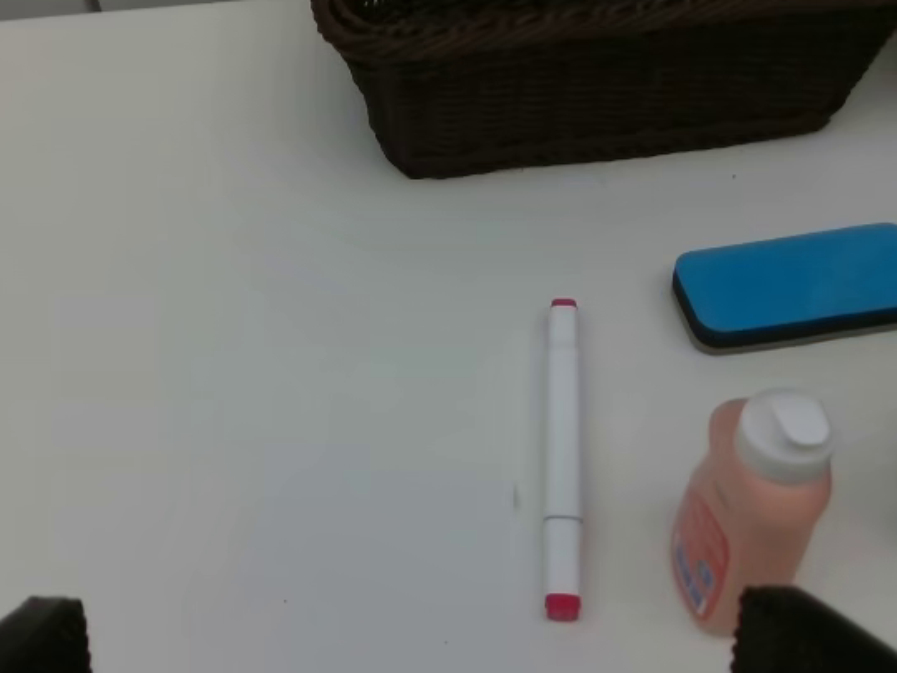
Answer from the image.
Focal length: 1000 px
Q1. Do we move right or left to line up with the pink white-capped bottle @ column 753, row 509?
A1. Right.

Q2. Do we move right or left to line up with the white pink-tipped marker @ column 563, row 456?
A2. Right.

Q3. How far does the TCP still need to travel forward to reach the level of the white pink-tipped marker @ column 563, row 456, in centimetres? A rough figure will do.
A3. 26 cm.

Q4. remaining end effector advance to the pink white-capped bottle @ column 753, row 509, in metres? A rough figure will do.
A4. 0.16 m.

